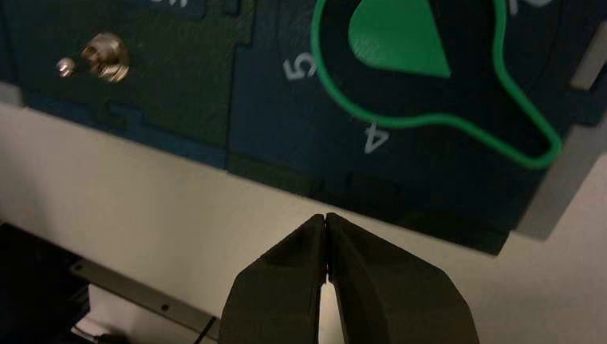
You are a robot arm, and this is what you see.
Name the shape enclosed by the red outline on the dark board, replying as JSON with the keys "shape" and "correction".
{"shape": "wedge with a rounded end", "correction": "The outline is green, not red."}
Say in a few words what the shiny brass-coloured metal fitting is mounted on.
The dark blue and green board
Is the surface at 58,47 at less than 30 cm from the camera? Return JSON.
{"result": true}
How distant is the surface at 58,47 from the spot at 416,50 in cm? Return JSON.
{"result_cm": 13.0}
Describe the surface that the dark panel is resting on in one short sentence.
It rests on a plain, pale surface.
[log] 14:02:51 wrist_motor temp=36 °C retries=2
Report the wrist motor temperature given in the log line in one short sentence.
The wrist motor temperature is 36 °C.
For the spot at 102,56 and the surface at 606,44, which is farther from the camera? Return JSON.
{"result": "spot at 102,56"}
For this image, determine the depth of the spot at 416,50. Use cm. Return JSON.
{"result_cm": 9.2}
